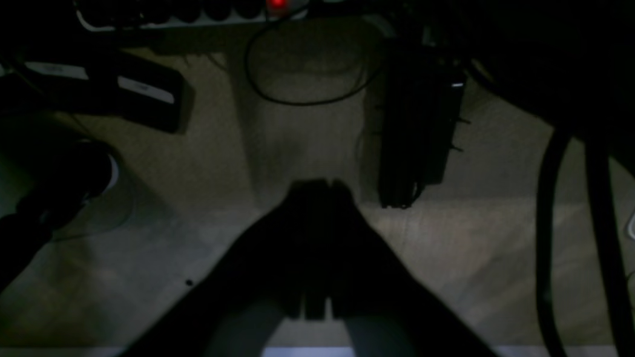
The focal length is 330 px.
With respect to the image's vertical axis, is the shoe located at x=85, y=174 displaced down or up from the white tag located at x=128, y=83?
=> down
Which way does the shoe need to move, left or right, to be horizontally centred in the photo?
=> right
For horizontal centring in the photo, must the white tag travel left or right?
=> right
